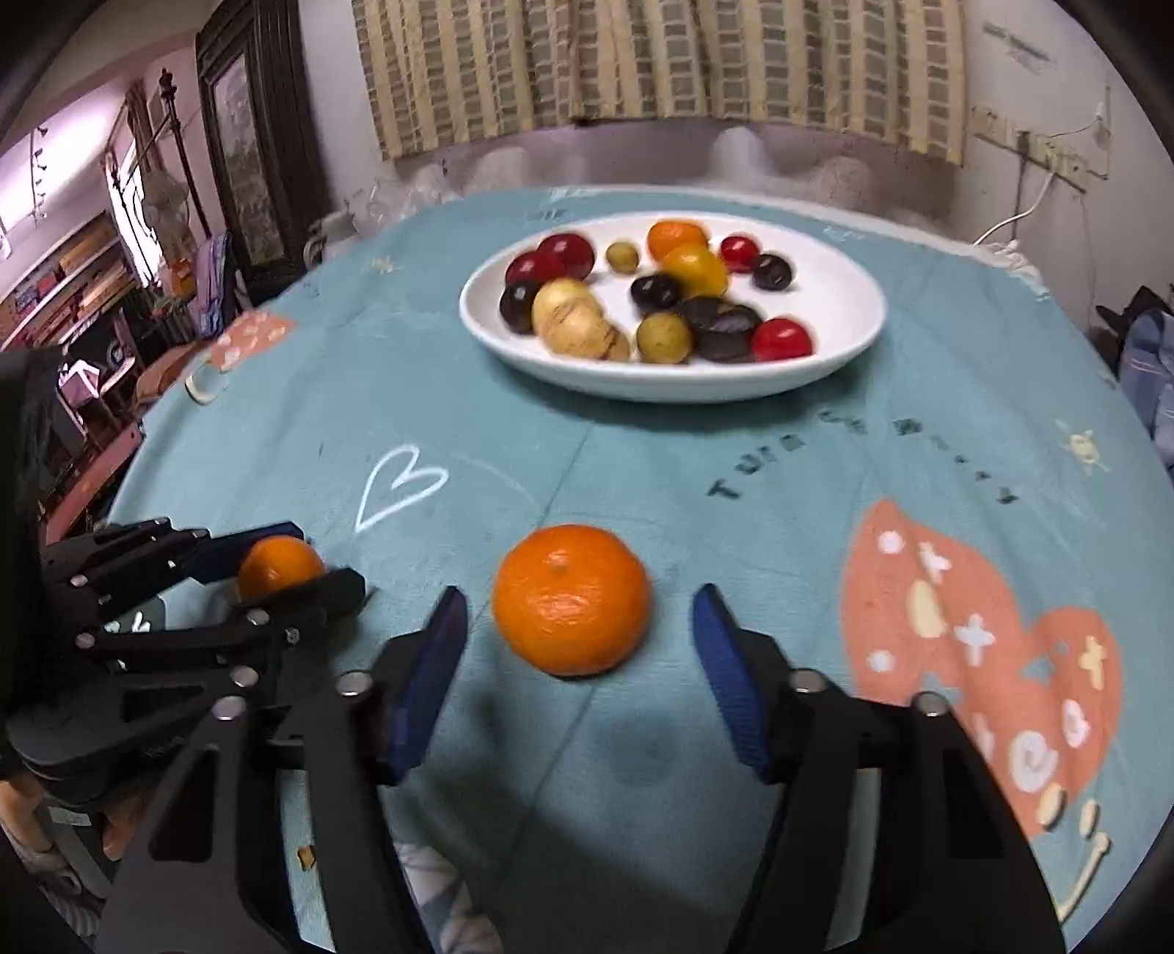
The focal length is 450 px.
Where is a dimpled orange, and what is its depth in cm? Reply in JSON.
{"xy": [573, 599], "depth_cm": 11.0}
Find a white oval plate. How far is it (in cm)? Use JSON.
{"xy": [661, 386], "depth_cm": 17.2}
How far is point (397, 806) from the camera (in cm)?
9.9
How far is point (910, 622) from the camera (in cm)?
10.9
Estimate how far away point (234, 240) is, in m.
1.25
